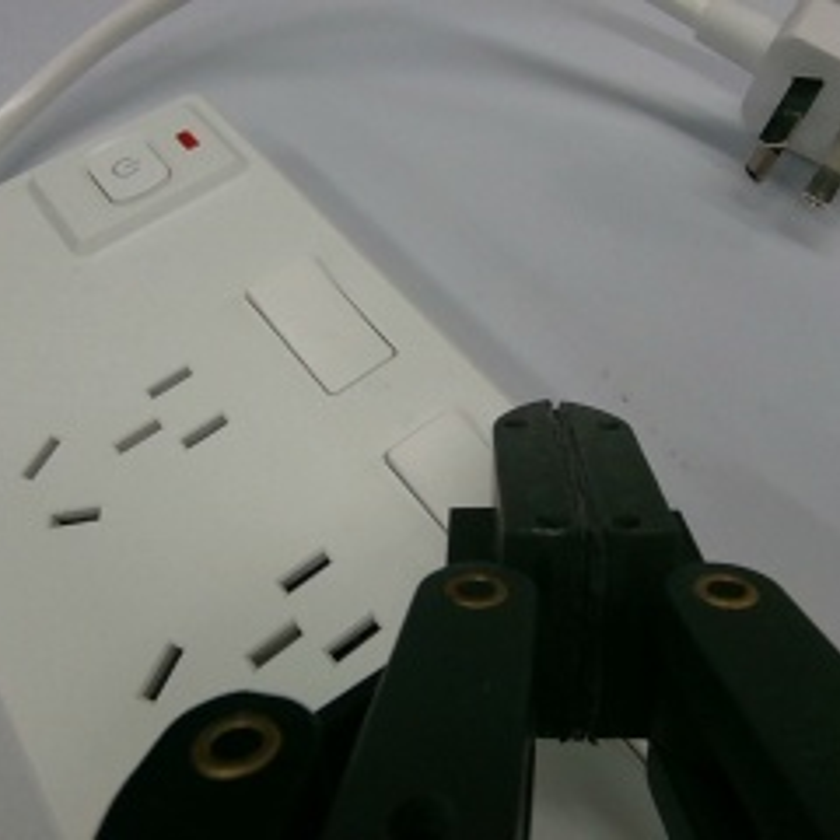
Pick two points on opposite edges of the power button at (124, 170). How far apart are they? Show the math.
True span ≈ 1.3 cm
Opposite edges: (100, 187), (152, 152)
Apparent span = sqrt((152 - 100)^2 + (187 - 152)^2) = 63 px
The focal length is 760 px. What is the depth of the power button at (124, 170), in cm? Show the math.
Depth = focal length * true span / apparent span = 760 * 1.3 / 63 = 15.7 cm
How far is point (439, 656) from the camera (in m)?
0.063
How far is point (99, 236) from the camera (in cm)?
14.7
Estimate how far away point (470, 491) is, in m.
0.115
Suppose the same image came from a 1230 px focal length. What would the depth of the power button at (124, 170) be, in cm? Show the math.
Depth = focal length * true span / apparent span = 1230 * 1.3 / 63 = 25.4 cm
